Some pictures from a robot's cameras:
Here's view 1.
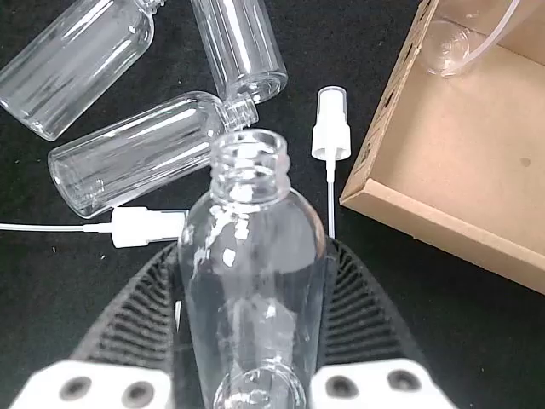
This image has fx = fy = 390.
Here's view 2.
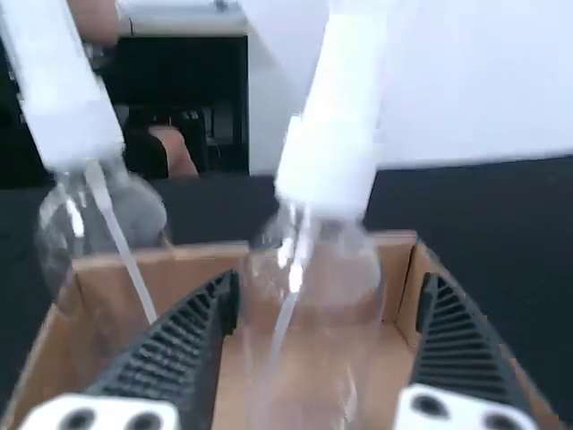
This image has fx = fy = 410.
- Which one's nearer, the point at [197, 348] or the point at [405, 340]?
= point at [197, 348]
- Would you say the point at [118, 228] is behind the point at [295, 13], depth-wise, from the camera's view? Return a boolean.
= false
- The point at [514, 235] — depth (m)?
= 0.286
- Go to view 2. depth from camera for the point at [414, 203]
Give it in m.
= 0.322
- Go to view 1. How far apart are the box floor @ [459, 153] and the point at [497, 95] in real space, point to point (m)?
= 0.049
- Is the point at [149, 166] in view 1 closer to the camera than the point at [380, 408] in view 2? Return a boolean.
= false
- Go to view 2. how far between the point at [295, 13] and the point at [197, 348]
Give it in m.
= 1.494
